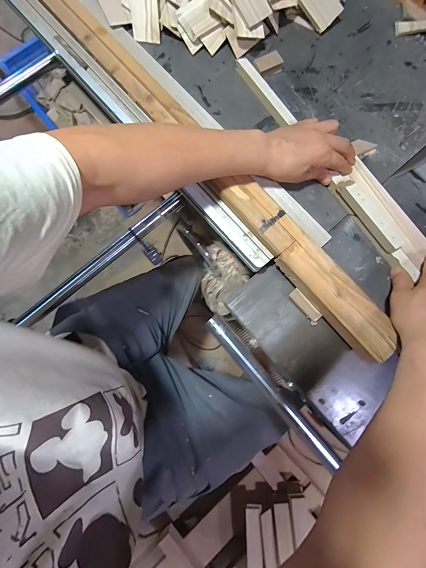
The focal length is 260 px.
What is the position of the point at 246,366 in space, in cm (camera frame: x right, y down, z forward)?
(5.5, 13.6, 44.3)

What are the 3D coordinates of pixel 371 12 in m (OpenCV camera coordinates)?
(0.306, -0.526, 0.477)

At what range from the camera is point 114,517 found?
24.7cm

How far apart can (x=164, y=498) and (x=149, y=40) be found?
84.5 centimetres

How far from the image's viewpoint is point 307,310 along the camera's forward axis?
42.1 cm

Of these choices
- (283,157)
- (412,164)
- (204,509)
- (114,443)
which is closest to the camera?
(114,443)

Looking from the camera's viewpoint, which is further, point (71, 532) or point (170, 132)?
point (170, 132)

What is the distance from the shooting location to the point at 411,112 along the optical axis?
452mm

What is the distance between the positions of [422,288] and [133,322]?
482 millimetres

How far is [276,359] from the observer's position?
42.4cm

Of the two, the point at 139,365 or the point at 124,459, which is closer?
the point at 124,459

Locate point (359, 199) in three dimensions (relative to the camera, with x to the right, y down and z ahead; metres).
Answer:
(0.229, -0.134, 0.402)

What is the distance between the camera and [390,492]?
23.7 centimetres

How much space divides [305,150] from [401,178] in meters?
0.202

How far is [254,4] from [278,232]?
401 mm

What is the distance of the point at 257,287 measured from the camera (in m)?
0.440

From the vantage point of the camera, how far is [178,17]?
43.8 cm

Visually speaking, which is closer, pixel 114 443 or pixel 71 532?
pixel 71 532

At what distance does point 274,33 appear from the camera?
0.468 metres

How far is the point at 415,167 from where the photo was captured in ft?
1.415

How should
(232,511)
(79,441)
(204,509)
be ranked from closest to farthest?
(79,441) → (232,511) → (204,509)

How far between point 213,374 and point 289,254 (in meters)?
0.406

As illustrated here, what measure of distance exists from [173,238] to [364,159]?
995mm
